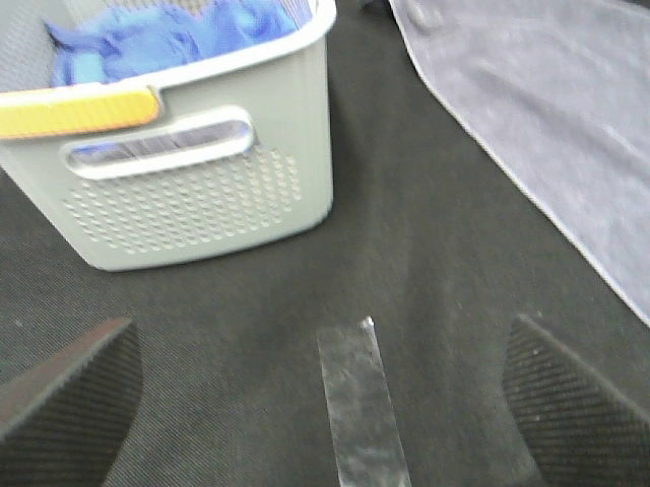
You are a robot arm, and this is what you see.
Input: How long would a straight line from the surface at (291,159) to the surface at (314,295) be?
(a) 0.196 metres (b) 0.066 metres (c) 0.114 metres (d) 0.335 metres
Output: c
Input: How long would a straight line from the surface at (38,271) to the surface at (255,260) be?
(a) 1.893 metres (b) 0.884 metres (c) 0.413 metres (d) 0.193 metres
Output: d
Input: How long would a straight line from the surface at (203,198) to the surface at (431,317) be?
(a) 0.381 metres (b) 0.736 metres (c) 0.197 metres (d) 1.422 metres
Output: c
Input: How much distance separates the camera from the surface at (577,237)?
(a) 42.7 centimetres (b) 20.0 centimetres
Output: a
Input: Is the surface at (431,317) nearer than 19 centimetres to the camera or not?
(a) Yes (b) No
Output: b
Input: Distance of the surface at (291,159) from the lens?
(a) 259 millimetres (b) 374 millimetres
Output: b
